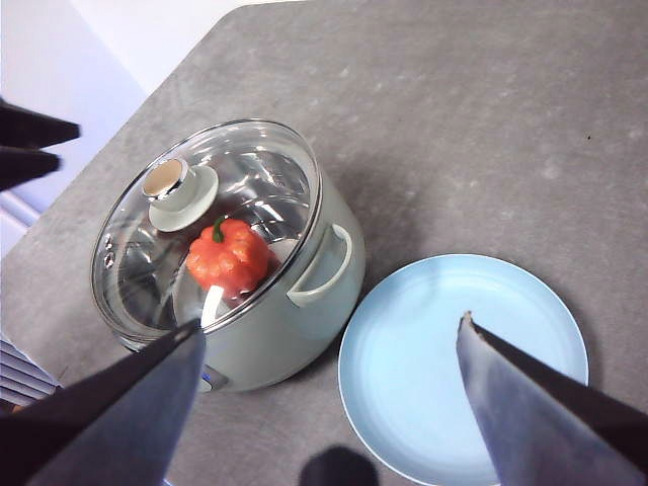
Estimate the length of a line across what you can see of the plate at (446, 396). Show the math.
Actual span ~ 19.9 cm
Edges: (372, 454), (533, 275)
Span in the image = sqrt((533 - 372)**2 + (454 - 275)**2) = 241 px
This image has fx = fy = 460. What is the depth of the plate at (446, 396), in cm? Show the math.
Distance from the camera = focal length * actual span / span in the image = 460 * 19.9 / 241 = 38.0 cm
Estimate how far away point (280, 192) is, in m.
0.50
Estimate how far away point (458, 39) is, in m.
0.64
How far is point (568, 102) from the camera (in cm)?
50.8
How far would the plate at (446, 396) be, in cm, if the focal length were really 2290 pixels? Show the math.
Distance from the camera = focal length * actual span / span in the image = 2290 * 19.9 / 241 = 189.1 cm
